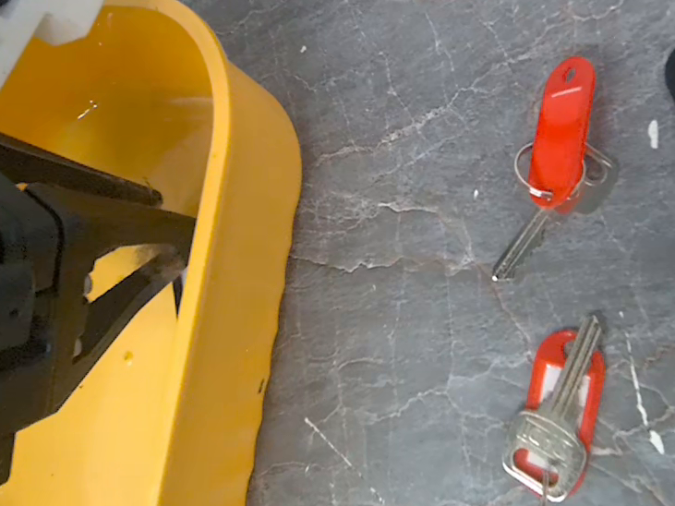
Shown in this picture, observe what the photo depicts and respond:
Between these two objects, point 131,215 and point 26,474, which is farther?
point 26,474

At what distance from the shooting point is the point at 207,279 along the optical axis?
194mm

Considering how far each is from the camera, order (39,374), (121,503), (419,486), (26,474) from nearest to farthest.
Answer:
1. (39,374)
2. (419,486)
3. (121,503)
4. (26,474)

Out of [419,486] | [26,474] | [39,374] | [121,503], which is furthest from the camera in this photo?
[26,474]

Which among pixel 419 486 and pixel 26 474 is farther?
pixel 26 474

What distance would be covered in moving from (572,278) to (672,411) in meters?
0.047

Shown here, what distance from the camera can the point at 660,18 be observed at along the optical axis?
190 mm

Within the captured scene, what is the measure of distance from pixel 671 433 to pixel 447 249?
0.294ft

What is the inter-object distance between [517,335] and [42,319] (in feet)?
0.465

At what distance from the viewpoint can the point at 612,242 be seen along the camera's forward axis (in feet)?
0.630

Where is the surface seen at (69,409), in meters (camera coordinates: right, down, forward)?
(-0.111, 0.060, 0.295)

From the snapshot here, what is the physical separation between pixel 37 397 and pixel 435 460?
0.122m

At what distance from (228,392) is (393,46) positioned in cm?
13.3

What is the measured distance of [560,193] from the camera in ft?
0.618

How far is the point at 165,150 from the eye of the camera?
28.5 centimetres

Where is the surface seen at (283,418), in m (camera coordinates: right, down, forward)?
(-0.018, 0.056, 0.246)

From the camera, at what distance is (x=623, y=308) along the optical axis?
18.9 cm

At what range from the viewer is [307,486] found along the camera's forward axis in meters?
0.238

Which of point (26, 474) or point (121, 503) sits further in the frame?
point (26, 474)

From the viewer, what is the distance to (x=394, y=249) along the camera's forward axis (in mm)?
230

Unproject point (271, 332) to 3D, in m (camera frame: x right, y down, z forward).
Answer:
(-0.022, 0.026, 0.243)

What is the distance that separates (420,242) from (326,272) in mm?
40

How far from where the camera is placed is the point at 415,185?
0.228 meters
